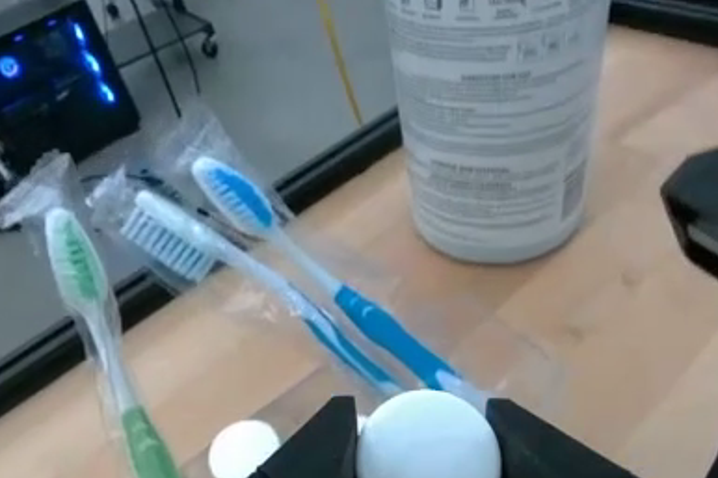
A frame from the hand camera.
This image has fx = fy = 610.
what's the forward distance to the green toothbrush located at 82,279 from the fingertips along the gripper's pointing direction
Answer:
6.1 cm in the pointing direction.
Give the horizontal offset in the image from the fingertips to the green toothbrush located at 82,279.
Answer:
Best guess: 8.8 cm left.
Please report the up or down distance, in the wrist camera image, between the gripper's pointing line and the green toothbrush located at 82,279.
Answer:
I'd say 0.8 cm up.
